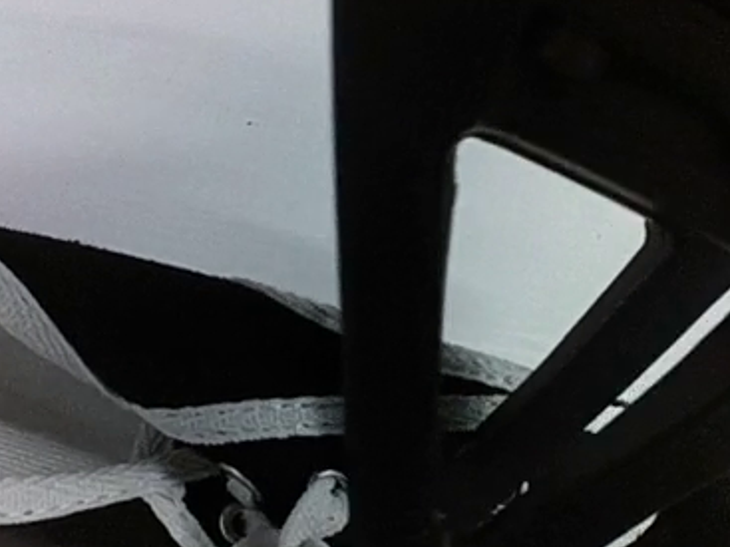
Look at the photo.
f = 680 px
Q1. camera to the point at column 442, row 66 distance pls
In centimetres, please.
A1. 4.9 centimeters

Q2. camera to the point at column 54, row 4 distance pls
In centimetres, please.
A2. 23.7 centimeters

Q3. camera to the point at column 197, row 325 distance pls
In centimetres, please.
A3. 10.3 centimeters

